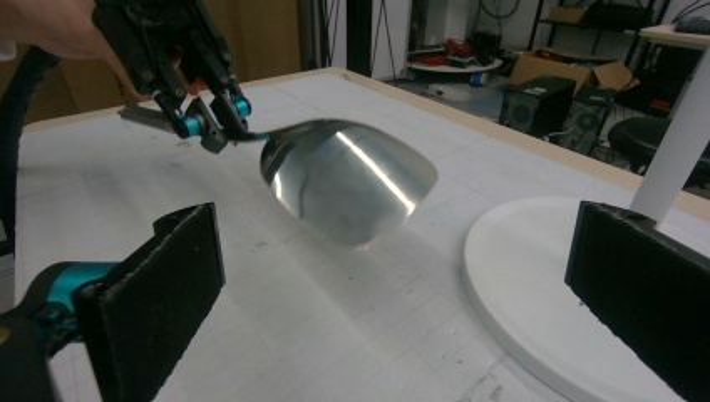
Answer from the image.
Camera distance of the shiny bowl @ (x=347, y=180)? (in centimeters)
Approximately 20.4 centimeters
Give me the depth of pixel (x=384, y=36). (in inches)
Approximately 95.4 inches
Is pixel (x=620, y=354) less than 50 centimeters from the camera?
Yes
